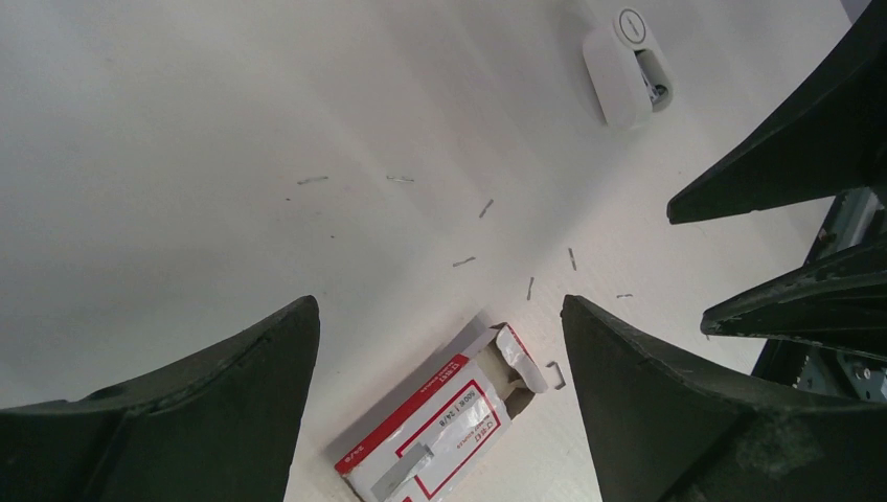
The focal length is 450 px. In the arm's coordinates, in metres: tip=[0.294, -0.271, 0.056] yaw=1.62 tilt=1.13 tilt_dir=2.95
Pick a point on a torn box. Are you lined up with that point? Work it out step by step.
Torn box: pixel (419, 452)
Going straight down, the gripper lands at: (389, 314)
Offset right in the image ~ 0.009 m
Offset up in the image ~ -0.055 m
Image right, in the arm's axes = (cos(yaw), sin(yaw)) = (cos(1.62), sin(1.62)) = (-0.049, 0.999)
Image up, in the arm's axes = (-sin(yaw), cos(yaw)) = (-0.999, -0.049)
Move = offset right * image right + offset up * image up = 0.009 * (-0.049, 0.999) + (-0.055) * (-0.999, -0.049) = (0.055, 0.012) m
Goal = tip + move = (0.294, -0.271) + (0.055, 0.012) = (0.349, -0.259) m
Length of the move = sqrt(0.055**2 + 0.012**2) = 0.056 m
Lined up (within 0.02 m)? 0.056 >= 0.02, so no
